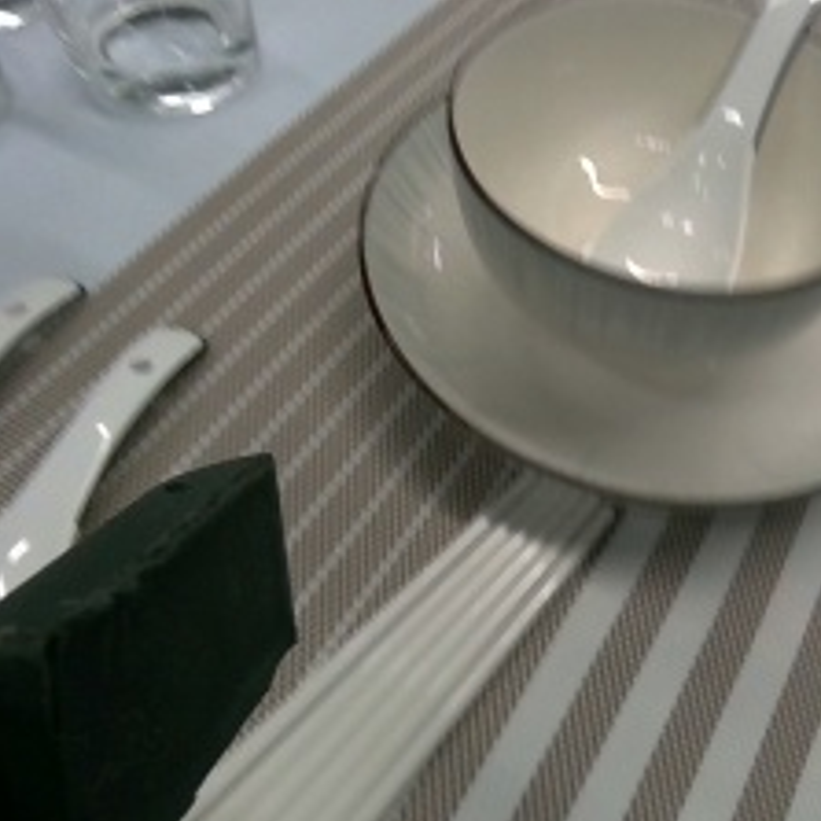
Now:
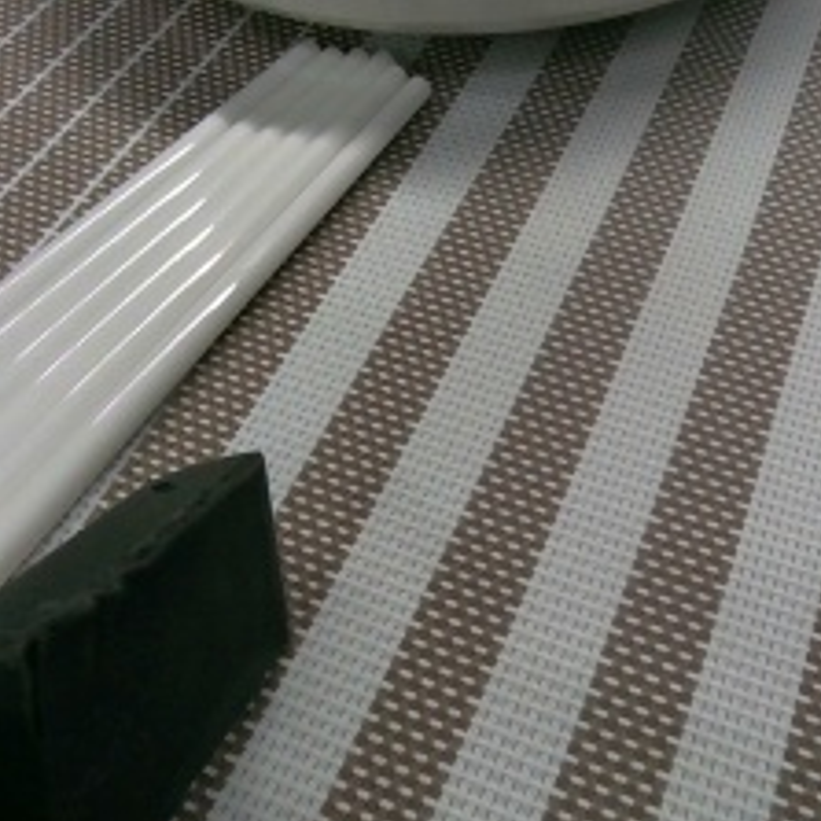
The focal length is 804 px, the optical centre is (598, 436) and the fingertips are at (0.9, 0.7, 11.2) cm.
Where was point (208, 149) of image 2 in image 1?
[479, 544]
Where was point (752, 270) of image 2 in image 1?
[796, 676]
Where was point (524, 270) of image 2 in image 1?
[662, 659]
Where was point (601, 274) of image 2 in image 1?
[707, 668]
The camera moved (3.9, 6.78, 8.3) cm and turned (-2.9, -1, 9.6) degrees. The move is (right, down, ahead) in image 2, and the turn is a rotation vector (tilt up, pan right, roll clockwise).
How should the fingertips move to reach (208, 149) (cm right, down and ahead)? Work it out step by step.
In image 1: (479, 544)
Lens distortion: small
With the camera's turn undone = (479, 544) rotated by (2.9, 1, -9.6) degrees = (510, 520)
Disparity in y = 520 - 149 = 371 px
Pixels from centre = 520 - 436 = 84 px
Depth = (focal length * move down - pixels from centre * move ahead) / disparity = (804 * 6.78 - 84 * 8.3) / 371 = (5451.12 - 697.2) / 371 = 4753.92 / 371 = 12.8 cm
Right of the camera = (x - centre x) * depth / focal length = (208 - 598) * 12.8 / 804 = -6.2 cm
Down from the camera = (y - centre y) * depth / focal length = (149 - 436) * 12.8 / 804 = -4.6 cm
Offset = (right, down, depth) - fingertips = (-6.2, -4.6, 12.8) - (0.9, 0.7, 11.2) = (-7.1, -5.3, 1.6) cm
Between the fingers? no
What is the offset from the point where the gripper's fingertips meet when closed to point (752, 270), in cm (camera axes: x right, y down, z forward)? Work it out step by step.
In image 1: (796, 676)
Lens distortion: small
With the camera's turn undone = (796, 676) rotated by (2.9, 1, -9.6) degrees = (842, 596)
Disparity in y = 596 - 270 = 326 px
Pixels from centre = 596 - 436 = 160 px
Depth = (focal length * move down - pixels from centre * move ahead) / disparity = (804 * 6.78 - 160 * 8.3) / 326 = (5451.12 - 1328) / 326 = 4123.12 / 326 = 12.6 cm
Right of the camera = (x - centre x) * depth / focal length = (752 - 598) * 12.6 / 804 = 2.4 cm
Down from the camera = (y - centre y) * depth / focal length = (270 - 436) * 12.6 / 804 = -2.6 cm
Offset = (right, down, depth) - fingertips = (2.4, -2.6, 12.6) - (0.9, 0.7, 11.2) = (1.5, -3.3, 1.4) cm
Between the fingers? no
